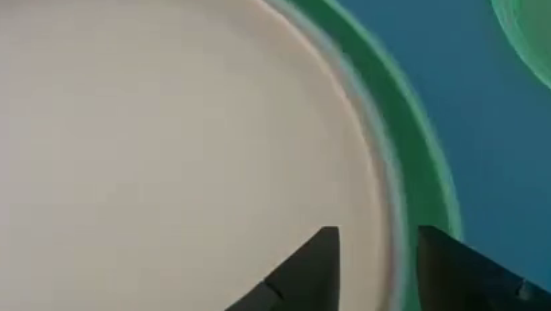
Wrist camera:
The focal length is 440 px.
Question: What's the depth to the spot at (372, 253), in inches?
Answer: Roughly 5.2 inches from the viewpoint.

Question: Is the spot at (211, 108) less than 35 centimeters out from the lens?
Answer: yes

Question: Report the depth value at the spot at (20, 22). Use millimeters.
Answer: Roughly 168 millimeters.

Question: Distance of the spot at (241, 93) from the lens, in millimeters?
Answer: Its depth is about 157 millimeters.

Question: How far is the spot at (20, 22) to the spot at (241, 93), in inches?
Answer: Straight line: 3.2 inches.

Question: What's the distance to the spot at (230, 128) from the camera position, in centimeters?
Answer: About 15.7 centimeters from the camera.

